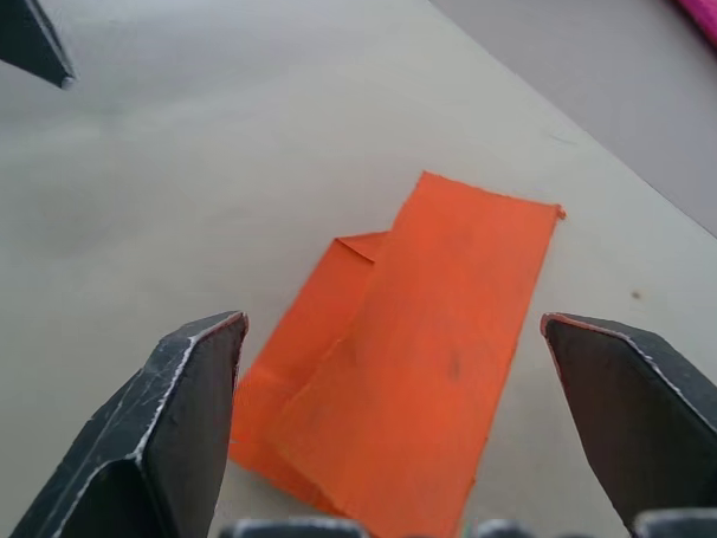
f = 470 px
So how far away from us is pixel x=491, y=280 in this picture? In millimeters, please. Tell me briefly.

About 146 millimeters.

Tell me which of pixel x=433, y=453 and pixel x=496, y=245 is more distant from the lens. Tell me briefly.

Pixel x=496, y=245 is the more distant one.

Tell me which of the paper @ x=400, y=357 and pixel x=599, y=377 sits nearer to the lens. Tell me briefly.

Pixel x=599, y=377, it seems.

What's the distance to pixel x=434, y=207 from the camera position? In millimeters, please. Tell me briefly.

173 millimeters.

